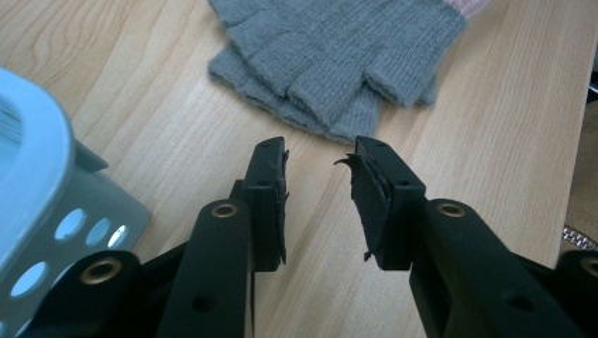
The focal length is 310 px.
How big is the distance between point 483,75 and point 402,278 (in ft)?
0.427

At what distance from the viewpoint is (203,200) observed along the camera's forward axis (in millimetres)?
139

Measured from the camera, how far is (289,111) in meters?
0.151

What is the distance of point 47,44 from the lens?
0.522ft

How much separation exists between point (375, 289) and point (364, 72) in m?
0.108

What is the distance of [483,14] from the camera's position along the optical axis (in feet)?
0.649

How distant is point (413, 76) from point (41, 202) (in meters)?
0.160

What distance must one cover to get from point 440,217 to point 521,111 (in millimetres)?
146

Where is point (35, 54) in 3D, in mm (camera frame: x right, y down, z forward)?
(-135, -59, 156)

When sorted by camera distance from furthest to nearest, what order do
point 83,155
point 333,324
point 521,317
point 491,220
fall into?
point 491,220
point 333,324
point 83,155
point 521,317

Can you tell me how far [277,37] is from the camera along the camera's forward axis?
165 mm

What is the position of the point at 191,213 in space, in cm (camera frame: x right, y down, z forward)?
(-4.8, 2.0, 13.6)

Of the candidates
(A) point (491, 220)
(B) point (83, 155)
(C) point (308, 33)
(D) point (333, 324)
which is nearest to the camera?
(B) point (83, 155)

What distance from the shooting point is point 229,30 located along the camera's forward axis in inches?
6.22

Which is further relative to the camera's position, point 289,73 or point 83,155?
point 289,73

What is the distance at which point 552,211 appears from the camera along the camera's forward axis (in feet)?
0.509

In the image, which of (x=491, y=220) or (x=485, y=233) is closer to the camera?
(x=485, y=233)

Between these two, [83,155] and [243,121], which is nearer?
[83,155]

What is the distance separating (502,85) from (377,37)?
81 millimetres

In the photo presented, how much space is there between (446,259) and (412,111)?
0.394ft

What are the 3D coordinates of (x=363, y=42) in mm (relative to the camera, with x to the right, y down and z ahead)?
(36, -71, 172)

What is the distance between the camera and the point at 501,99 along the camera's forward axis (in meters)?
0.176

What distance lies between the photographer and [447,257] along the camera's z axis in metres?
0.062
